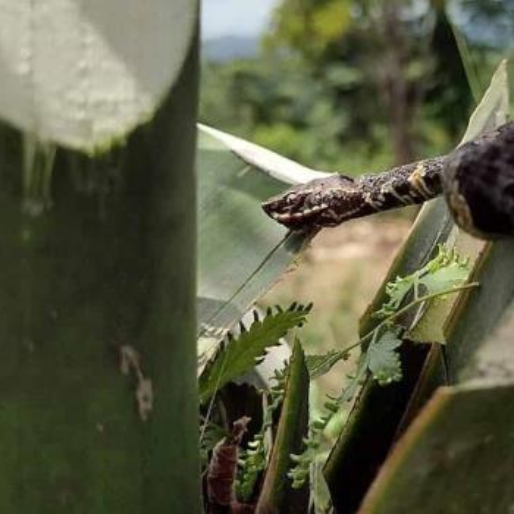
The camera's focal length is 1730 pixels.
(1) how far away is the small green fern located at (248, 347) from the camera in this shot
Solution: The small green fern located at (248, 347) sits about 59.4 cm away.
